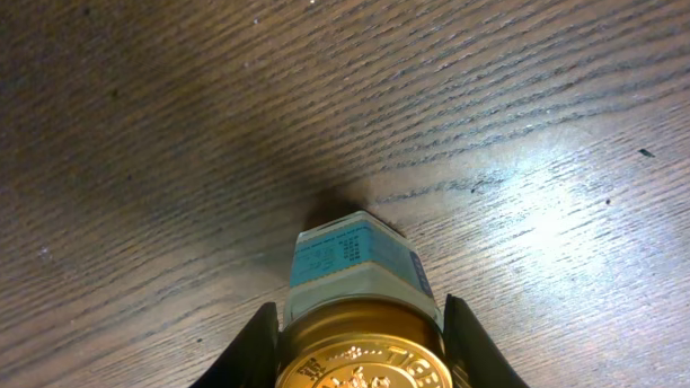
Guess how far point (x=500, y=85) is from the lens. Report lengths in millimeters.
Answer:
about 104 mm
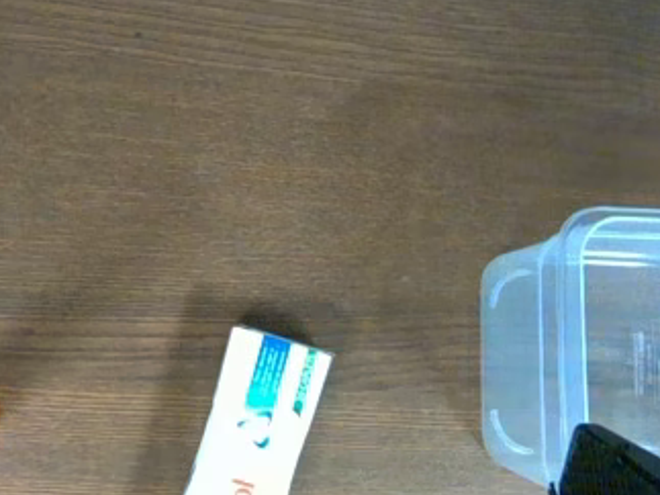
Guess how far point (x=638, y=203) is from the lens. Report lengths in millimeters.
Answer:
about 410 mm
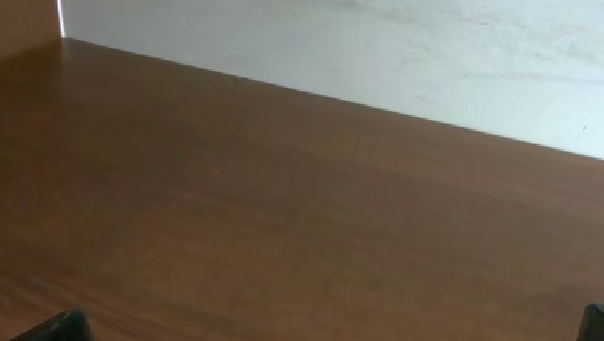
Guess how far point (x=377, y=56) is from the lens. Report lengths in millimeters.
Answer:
about 607 mm
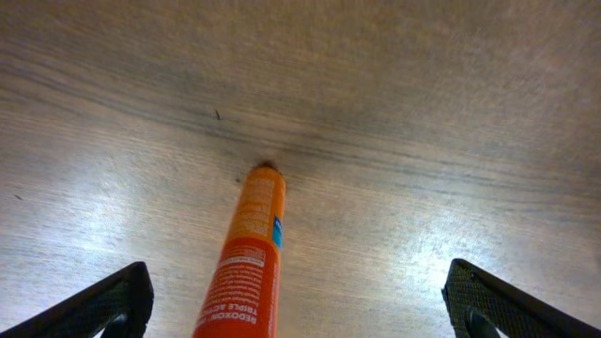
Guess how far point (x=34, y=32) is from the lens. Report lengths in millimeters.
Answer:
about 164 mm
